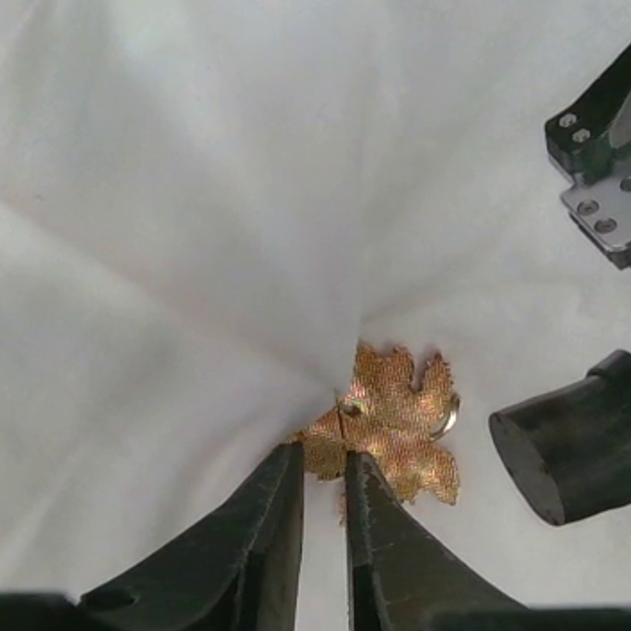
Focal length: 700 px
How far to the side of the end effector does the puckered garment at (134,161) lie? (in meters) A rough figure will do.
Approximately 0.03 m to the left.
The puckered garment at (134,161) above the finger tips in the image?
Yes.
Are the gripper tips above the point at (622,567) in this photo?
Yes.
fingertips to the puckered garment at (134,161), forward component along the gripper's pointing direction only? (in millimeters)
That'd be 26 mm.
